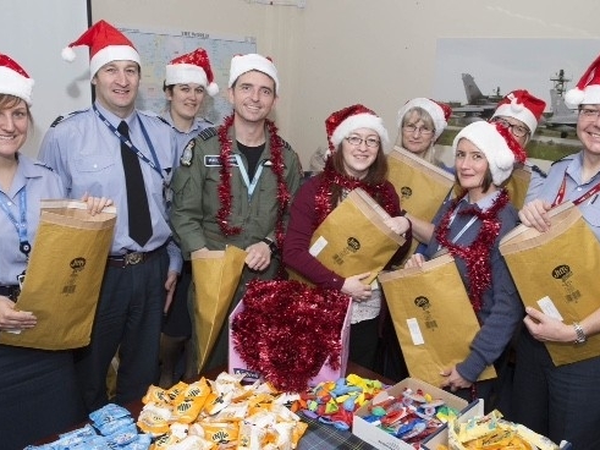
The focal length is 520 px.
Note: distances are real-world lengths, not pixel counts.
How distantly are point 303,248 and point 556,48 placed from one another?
6.02 ft

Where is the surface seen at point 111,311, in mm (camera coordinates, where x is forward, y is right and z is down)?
(2058, -754, 345)

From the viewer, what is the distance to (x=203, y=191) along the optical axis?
2.22m

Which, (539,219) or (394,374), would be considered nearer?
(539,219)

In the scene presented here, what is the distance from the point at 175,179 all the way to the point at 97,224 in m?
0.70

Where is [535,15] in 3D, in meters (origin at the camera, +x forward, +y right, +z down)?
(2.83, 1.27, -1.13)

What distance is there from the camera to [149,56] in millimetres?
3212

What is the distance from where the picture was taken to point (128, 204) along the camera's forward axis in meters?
2.06

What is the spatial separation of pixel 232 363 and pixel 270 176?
0.88 metres

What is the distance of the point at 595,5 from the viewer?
2.64 metres

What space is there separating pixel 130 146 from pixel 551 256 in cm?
161

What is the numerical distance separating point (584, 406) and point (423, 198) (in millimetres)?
1036

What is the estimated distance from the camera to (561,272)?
5.11 feet

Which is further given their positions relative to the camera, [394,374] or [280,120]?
[280,120]

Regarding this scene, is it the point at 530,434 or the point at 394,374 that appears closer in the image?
the point at 530,434

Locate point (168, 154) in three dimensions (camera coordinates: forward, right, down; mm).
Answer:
(2297, -588, -313)

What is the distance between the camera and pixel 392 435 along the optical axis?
1.35 meters

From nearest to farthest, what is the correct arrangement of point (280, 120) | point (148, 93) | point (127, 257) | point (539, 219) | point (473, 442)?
1. point (473, 442)
2. point (539, 219)
3. point (127, 257)
4. point (148, 93)
5. point (280, 120)

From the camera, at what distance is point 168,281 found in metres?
2.35

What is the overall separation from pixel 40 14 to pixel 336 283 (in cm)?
207

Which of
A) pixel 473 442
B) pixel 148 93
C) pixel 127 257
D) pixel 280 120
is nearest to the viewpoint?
pixel 473 442

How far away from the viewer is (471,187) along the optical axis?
75.0 inches

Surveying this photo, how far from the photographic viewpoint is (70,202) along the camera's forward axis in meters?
1.67
